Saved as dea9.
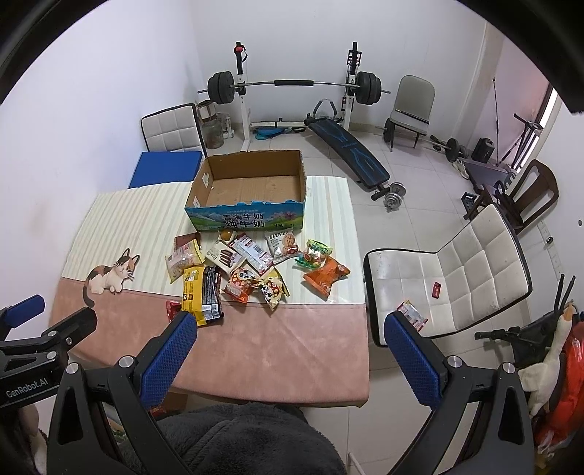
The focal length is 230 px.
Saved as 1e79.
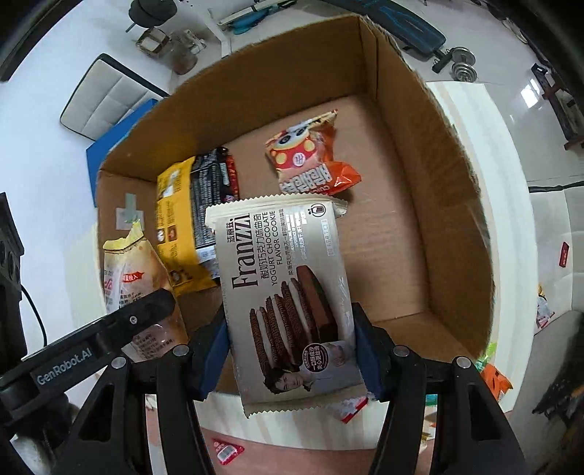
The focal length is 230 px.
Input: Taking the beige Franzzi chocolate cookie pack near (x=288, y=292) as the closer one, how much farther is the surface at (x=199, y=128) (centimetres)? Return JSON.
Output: {"result_cm": 11}
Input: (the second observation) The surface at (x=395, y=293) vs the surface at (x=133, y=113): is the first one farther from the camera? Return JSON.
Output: {"result": false}
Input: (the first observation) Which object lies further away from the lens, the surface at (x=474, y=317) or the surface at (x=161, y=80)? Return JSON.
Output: {"result": "surface at (x=161, y=80)"}
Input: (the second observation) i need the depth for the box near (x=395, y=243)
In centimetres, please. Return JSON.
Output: {"result_cm": 19}
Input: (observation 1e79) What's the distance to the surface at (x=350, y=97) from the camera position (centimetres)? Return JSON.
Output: {"result_cm": 20}
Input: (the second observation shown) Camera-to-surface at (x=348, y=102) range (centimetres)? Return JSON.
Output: {"result_cm": 20}
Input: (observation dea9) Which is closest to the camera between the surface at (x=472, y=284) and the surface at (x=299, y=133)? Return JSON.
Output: {"result": "surface at (x=472, y=284)"}
